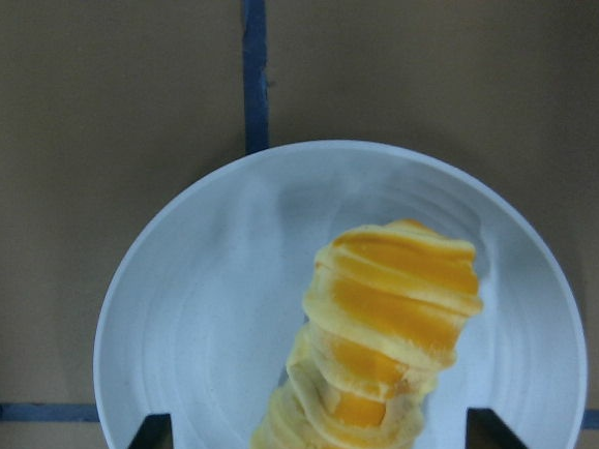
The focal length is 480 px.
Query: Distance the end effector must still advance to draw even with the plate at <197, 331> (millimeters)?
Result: The approach depth from the fingertips to the plate at <197, 331> is about 57 millimeters.
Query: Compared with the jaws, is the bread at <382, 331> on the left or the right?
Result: Horizontally, the bread at <382, 331> is offset from the gripper to the right.
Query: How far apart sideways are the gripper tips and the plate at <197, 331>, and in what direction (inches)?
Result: The sideways correction needed to align the end effector with the plate at <197, 331> is 2.0 inches left.
